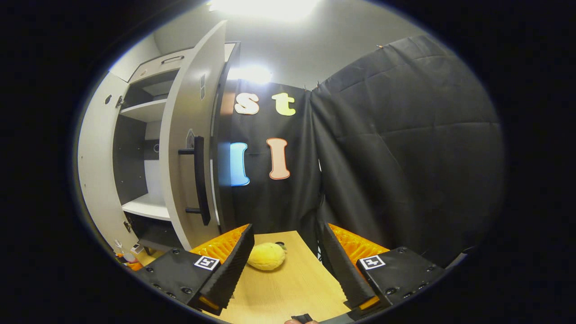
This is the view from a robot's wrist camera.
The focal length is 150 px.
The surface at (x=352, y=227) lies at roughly 754 mm from the camera.
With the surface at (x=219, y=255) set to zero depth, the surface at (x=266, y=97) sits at 952 mm.
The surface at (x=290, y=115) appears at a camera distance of 1088 mm.
